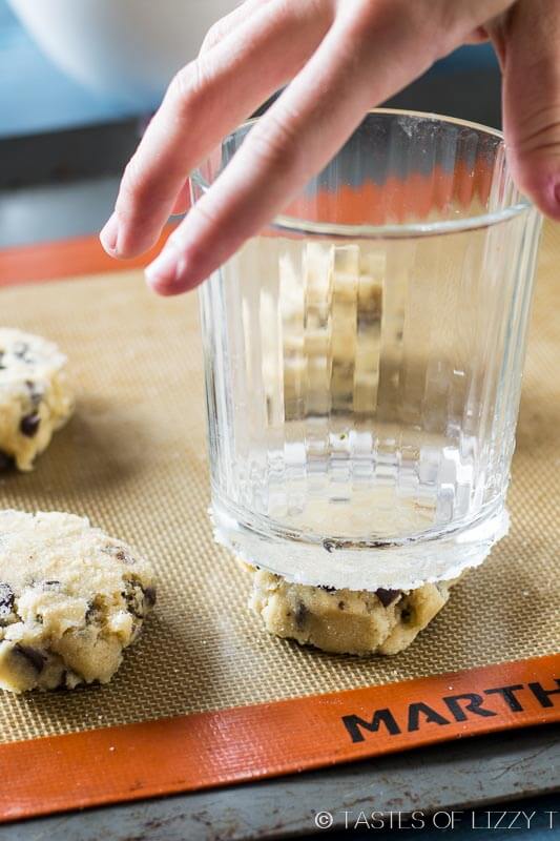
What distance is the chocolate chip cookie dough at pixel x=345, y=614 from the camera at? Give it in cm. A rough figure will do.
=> About 44 cm from the camera.
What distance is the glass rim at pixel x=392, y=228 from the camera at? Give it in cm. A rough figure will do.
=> About 39 cm from the camera.
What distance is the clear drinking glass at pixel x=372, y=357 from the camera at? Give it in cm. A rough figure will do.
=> About 43 cm from the camera.
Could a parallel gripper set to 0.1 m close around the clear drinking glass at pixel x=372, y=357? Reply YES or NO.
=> YES
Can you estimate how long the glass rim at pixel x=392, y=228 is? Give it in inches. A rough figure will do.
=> I make the glass rim at pixel x=392, y=228 about 3 in.
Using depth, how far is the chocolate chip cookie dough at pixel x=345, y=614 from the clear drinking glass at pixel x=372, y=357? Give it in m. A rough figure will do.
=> Roughly 0.07 m.
